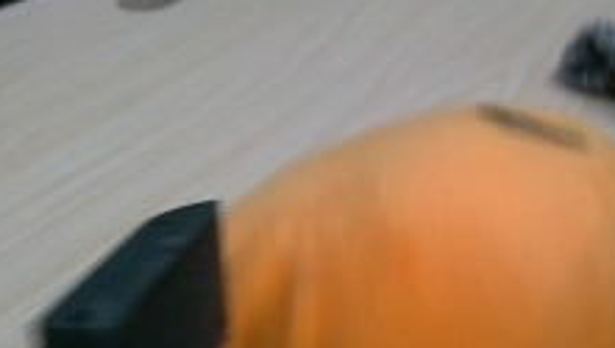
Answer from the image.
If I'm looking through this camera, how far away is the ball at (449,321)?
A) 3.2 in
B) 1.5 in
A)
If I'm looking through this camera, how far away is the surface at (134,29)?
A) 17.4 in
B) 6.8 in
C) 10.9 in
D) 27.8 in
A)
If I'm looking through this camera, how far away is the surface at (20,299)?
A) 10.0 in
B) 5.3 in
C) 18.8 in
A)
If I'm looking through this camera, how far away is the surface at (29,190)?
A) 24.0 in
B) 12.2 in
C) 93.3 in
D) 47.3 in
B)
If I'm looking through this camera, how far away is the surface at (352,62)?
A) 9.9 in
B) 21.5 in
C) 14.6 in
C)
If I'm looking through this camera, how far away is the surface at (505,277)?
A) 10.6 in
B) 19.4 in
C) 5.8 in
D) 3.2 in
D)
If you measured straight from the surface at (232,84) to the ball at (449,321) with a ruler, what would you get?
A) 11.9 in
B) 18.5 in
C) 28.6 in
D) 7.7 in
A)
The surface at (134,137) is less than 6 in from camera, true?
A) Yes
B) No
B)
